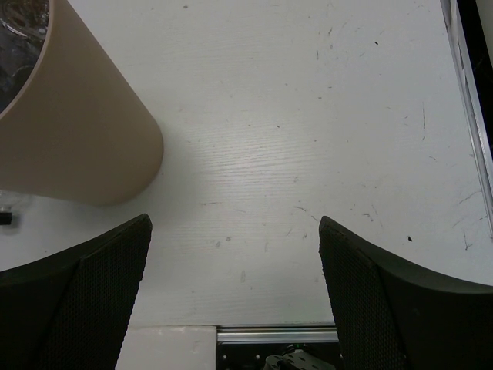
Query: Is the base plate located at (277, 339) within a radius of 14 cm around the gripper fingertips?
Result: No.
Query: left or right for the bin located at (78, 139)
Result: Left.
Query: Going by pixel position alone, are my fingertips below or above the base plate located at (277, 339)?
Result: Above.
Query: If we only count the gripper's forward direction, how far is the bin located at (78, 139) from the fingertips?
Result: About 4.3 in.
